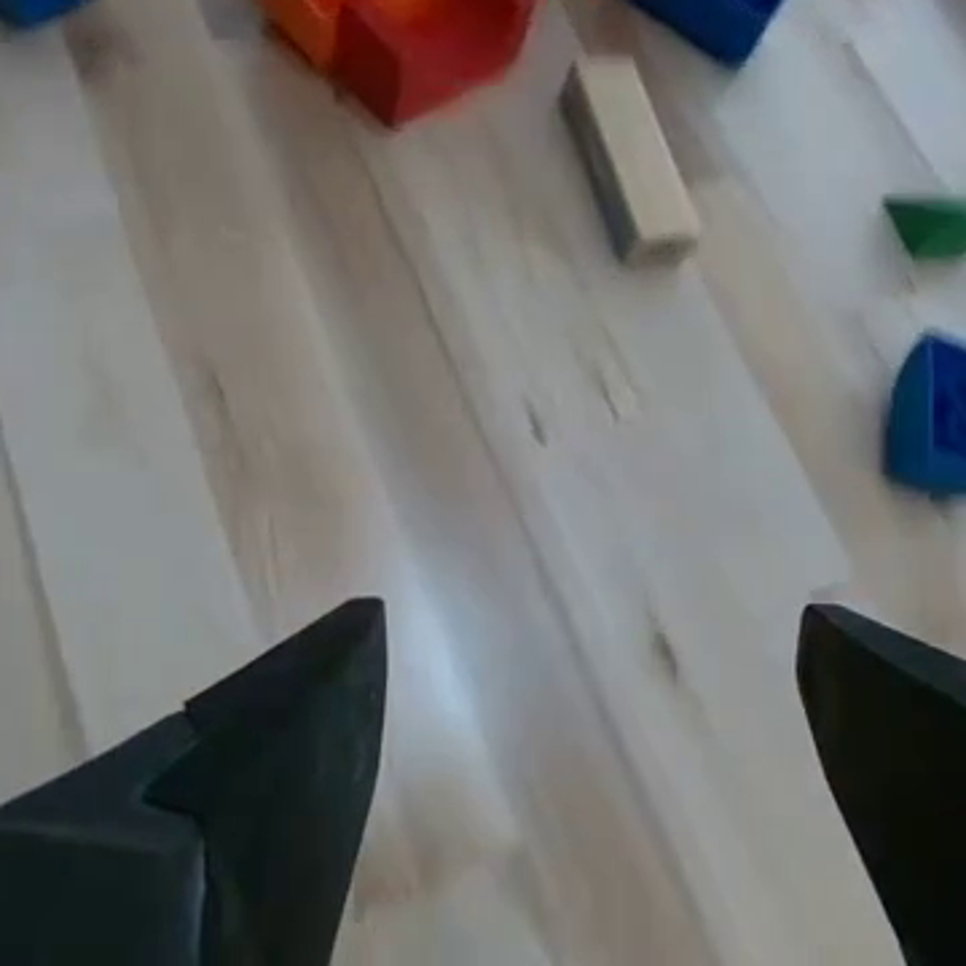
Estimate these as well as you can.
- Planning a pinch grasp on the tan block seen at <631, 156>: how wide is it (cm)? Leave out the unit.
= 2.9
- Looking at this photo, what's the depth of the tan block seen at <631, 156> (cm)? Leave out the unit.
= 29.3
